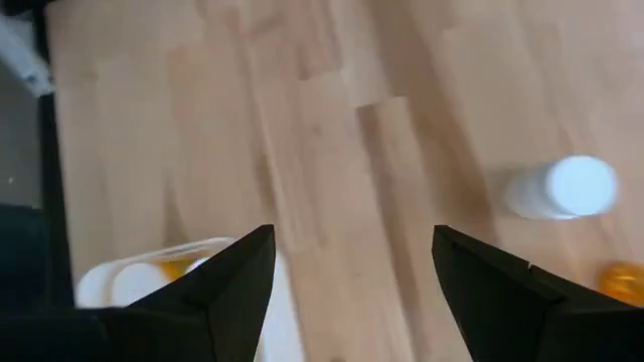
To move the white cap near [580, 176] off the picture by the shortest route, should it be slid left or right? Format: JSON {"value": "right"}
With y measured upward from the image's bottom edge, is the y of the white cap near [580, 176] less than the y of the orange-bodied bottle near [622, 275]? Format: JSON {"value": "no"}
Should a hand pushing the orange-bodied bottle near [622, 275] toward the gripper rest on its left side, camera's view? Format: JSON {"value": "no"}
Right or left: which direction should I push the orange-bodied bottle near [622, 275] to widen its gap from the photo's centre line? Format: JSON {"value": "right"}
